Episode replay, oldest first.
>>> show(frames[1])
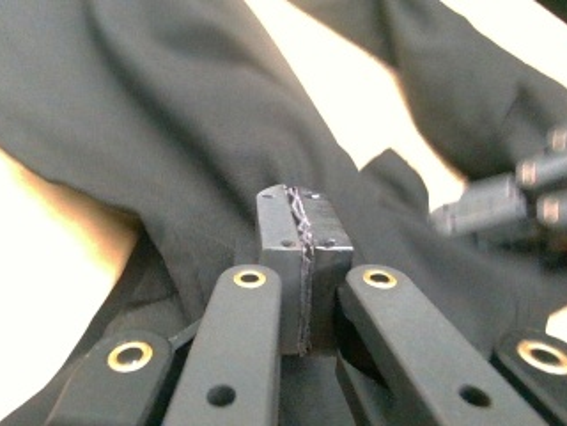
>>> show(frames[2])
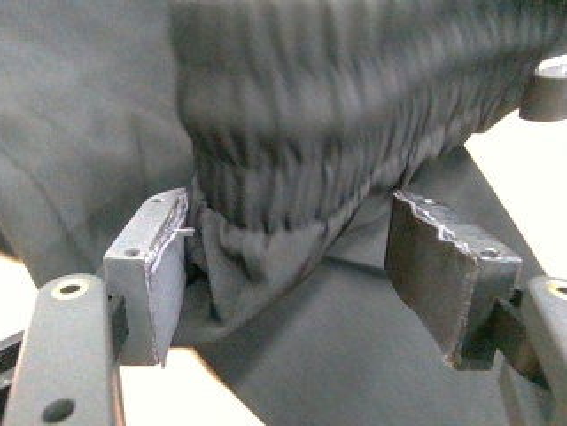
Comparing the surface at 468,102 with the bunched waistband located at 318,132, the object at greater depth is the surface at 468,102.
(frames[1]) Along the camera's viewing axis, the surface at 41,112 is 6.7 in out.
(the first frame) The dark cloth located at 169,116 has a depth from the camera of 7.3 in.
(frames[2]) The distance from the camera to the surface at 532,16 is 5.7 in.
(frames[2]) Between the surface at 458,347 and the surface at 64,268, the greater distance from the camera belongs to the surface at 64,268.
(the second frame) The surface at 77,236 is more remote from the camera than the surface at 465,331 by 2.5 in.
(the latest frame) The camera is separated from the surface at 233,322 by 4.3 in.
